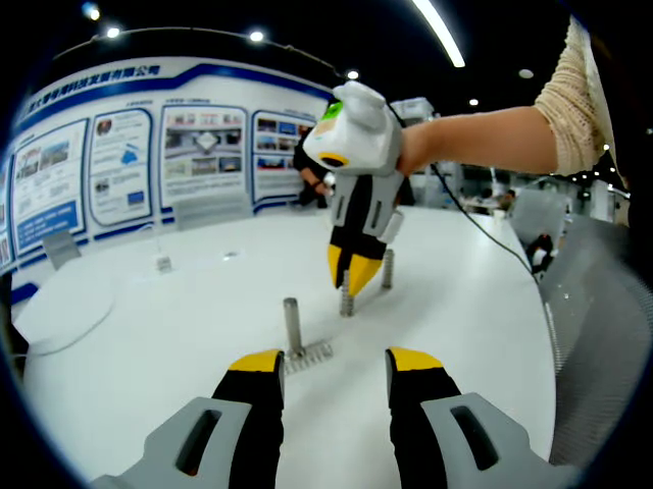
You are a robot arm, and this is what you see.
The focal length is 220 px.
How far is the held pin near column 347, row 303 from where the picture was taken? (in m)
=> 0.238 m.
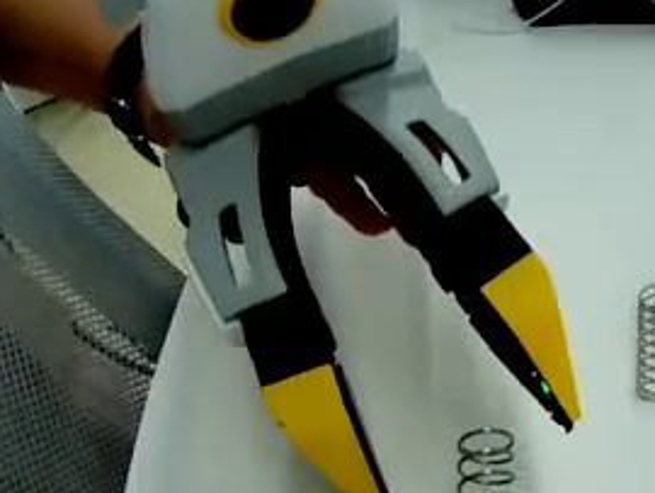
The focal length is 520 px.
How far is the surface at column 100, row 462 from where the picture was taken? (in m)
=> 0.235 m.
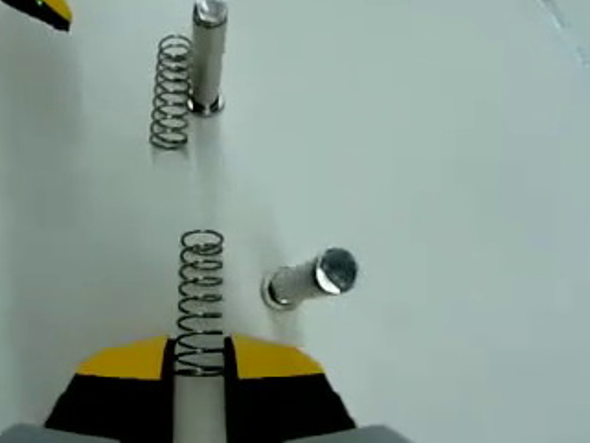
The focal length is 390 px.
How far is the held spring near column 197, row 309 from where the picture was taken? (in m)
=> 0.139 m.
